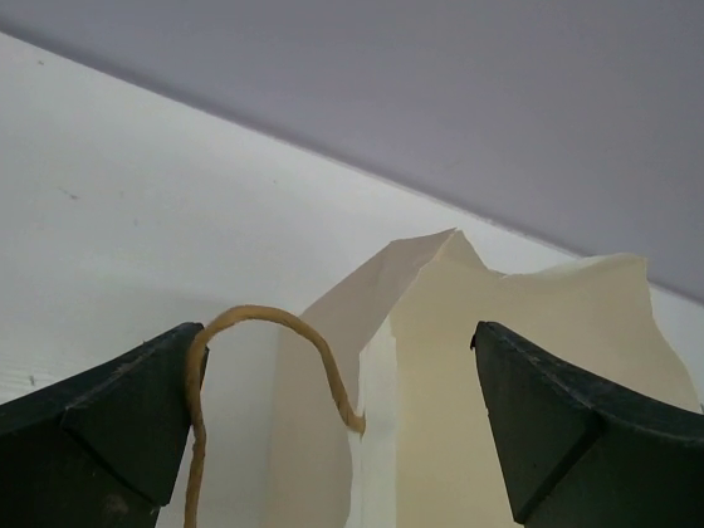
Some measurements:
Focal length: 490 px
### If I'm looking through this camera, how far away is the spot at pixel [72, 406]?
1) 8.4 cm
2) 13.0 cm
1) 8.4 cm

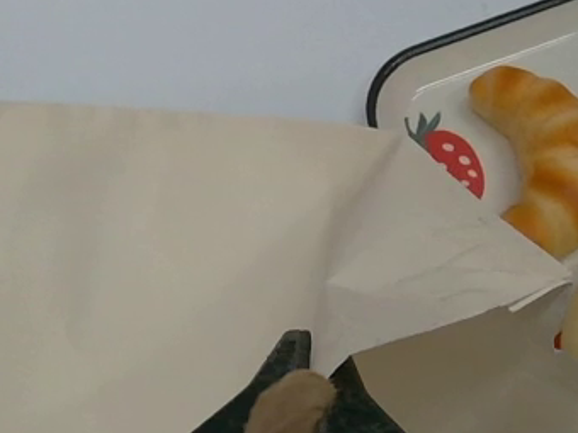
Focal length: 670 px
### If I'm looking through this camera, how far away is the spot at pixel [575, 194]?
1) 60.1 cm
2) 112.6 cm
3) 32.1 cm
3) 32.1 cm

